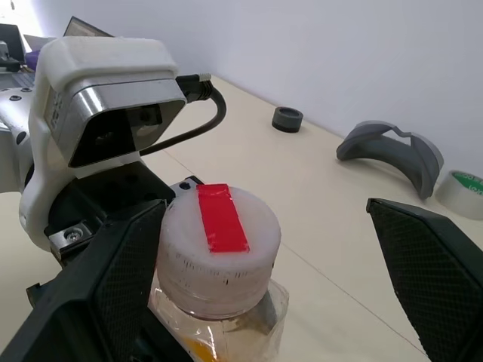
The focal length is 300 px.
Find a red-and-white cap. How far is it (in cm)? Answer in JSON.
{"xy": [219, 237], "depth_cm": 9.6}
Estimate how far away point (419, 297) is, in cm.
7.3
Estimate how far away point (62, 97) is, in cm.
9.2
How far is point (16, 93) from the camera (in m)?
0.172
